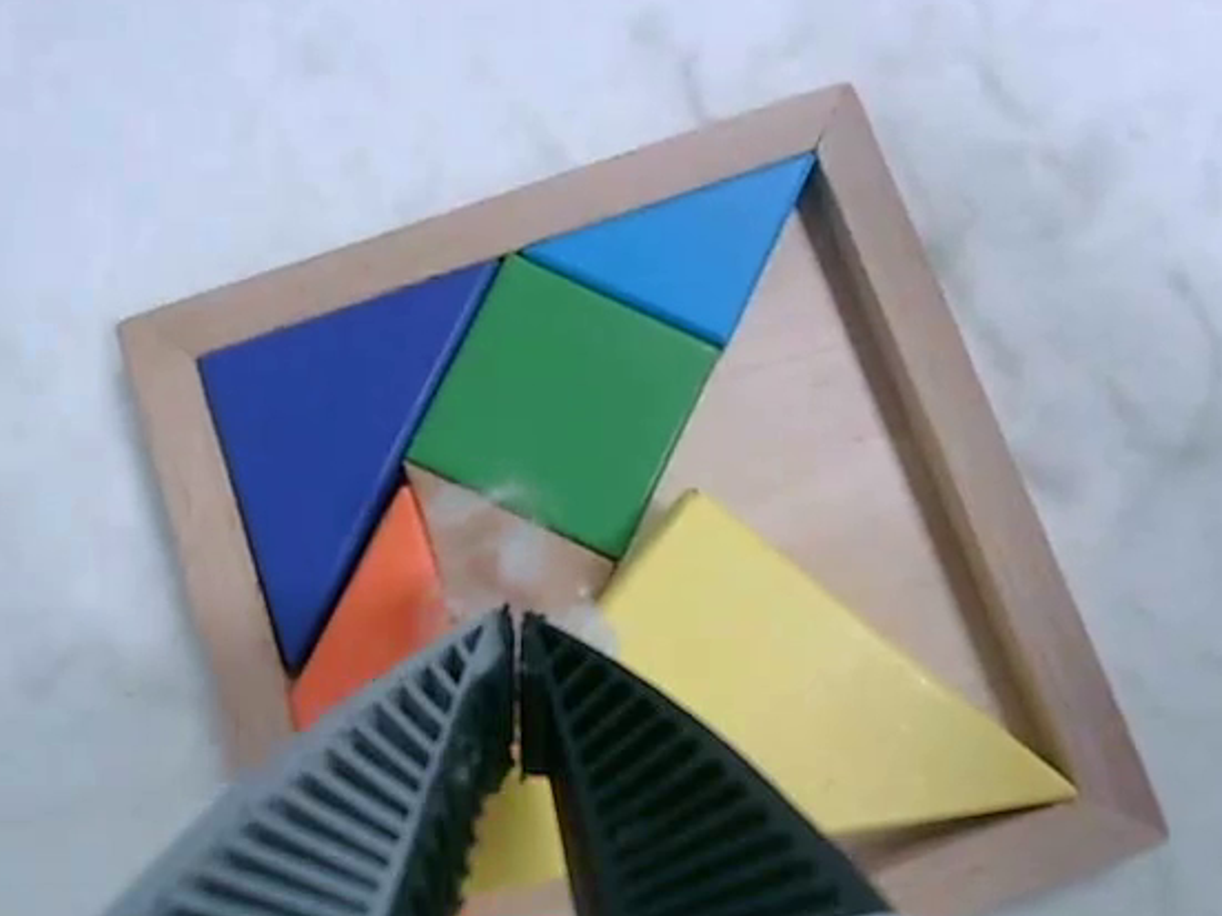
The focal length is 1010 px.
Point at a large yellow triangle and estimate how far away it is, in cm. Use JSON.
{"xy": [812, 677], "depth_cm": 13.3}
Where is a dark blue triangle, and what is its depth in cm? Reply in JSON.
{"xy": [327, 409], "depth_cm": 14.3}
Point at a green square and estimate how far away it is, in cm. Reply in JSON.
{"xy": [564, 398], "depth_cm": 14.2}
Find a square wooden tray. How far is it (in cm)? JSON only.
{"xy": [939, 469], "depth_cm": 14.3}
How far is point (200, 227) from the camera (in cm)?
15.6
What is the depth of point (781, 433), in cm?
14.5
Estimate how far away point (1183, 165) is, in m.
0.150
